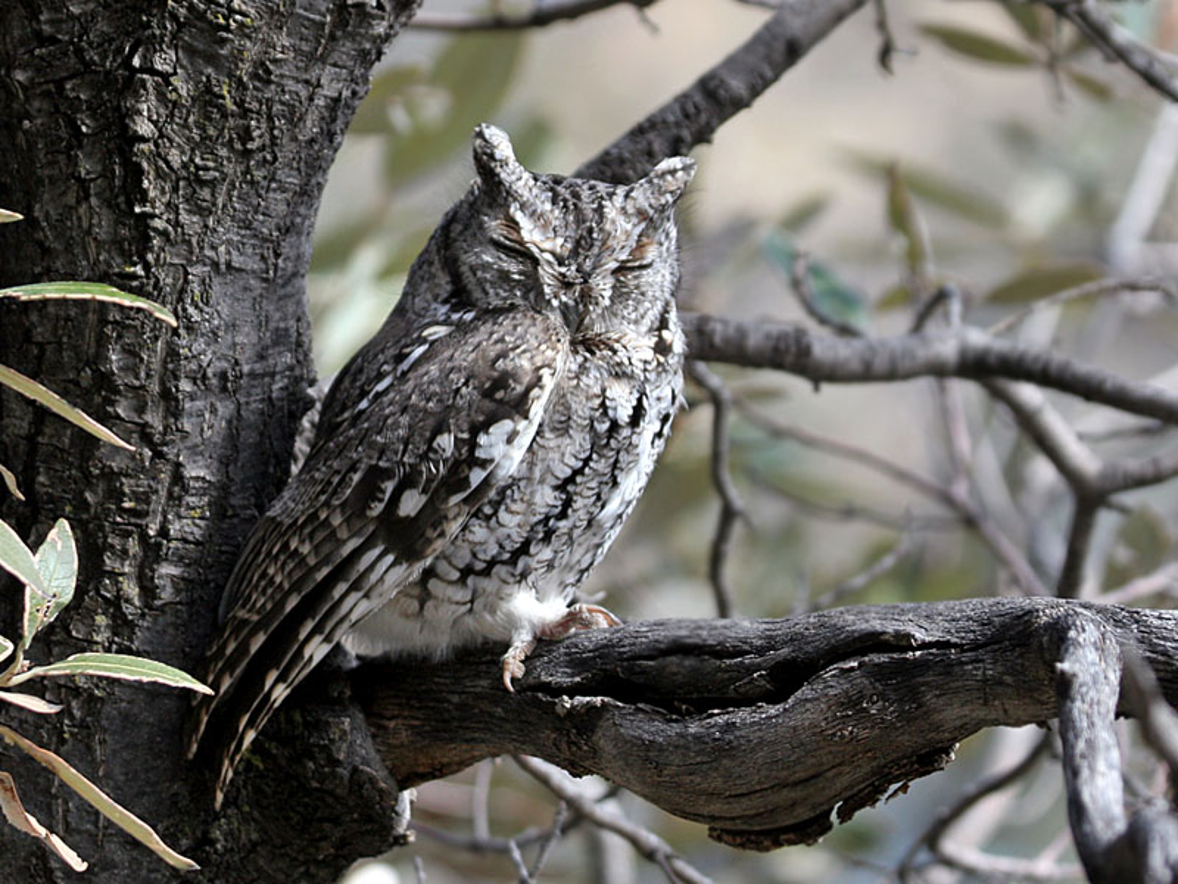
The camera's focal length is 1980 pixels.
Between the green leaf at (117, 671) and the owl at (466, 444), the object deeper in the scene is the owl.
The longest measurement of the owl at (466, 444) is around 22.4 centimetres.
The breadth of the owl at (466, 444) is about 8.9 centimetres.
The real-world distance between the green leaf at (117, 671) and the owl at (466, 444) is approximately 13.0 centimetres.
